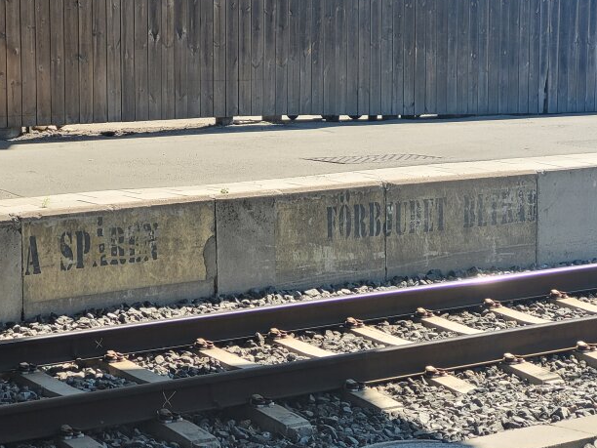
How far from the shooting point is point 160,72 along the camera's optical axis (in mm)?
14844

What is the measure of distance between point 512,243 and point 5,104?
6.49m

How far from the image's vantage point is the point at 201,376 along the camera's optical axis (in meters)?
6.50

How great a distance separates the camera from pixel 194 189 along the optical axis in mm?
9866

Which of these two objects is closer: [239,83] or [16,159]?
[16,159]

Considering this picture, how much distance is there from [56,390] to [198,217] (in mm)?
2741

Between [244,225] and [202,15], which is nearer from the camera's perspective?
[244,225]

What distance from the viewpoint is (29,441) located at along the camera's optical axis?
232 inches

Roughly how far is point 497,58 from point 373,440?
12.7 m

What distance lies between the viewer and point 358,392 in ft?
22.2

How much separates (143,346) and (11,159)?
5361mm

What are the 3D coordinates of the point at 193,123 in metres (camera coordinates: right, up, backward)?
(-1.51, 1.45, -16.56)

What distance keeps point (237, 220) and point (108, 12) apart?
5963mm

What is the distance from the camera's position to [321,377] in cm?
683

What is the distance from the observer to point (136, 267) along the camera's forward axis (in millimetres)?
8882

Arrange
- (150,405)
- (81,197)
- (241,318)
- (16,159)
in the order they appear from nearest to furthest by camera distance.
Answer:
(150,405) → (241,318) → (81,197) → (16,159)

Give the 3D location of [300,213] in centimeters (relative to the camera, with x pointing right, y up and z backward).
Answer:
(2, 9, -963)

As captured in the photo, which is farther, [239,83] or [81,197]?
[239,83]

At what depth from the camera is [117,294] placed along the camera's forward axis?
8.80 meters

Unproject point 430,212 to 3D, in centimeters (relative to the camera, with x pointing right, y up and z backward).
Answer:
(118, 10, -1024)

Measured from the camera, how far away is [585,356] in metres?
7.69

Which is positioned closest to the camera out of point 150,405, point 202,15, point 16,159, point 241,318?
point 150,405

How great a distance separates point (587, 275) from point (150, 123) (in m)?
8.29
